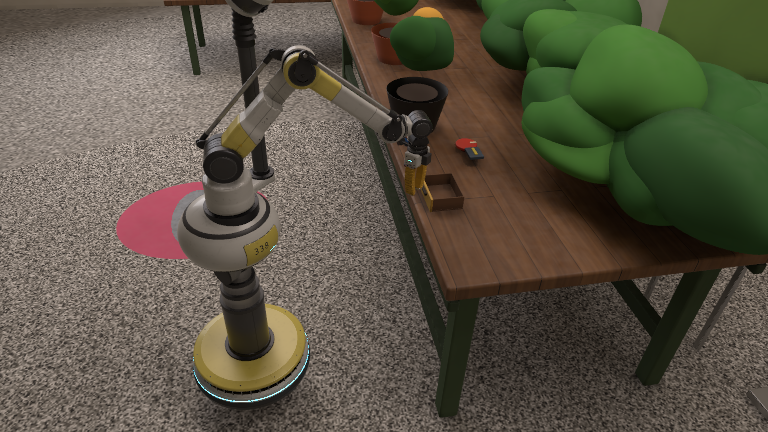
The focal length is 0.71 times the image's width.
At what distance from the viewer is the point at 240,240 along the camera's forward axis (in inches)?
68.69

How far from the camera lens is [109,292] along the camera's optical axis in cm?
280.2

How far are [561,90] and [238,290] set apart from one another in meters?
1.402

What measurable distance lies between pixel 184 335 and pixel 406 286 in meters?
1.120

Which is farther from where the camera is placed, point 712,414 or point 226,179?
point 712,414

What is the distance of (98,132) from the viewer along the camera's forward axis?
4.078 metres

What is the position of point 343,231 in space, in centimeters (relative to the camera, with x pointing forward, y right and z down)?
(324.9, -23.9, 9.2)

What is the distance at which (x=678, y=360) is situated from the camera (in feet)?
8.438

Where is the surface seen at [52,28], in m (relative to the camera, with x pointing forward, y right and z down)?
(5.758, -3.468, -1.962)

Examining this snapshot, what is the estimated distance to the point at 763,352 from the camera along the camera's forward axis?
2.626 metres

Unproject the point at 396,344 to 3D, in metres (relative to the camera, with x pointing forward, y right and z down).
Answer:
(2.595, 0.059, 0.606)

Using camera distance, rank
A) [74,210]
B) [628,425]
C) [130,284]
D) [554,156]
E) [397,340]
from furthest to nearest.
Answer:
[74,210] > [130,284] > [397,340] > [628,425] > [554,156]

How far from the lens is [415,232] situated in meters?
3.263

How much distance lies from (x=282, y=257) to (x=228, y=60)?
9.564 feet

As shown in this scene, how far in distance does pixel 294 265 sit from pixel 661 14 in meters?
5.035

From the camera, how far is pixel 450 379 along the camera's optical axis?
83.96 inches

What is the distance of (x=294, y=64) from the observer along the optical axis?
1520 mm

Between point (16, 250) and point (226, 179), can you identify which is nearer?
point (226, 179)

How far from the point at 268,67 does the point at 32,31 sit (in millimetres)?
2654

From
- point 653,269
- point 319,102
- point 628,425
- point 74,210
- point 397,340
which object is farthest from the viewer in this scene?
point 319,102

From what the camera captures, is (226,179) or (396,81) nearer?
(226,179)

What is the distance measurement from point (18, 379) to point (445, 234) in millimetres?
1964

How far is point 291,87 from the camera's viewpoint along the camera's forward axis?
1619 mm
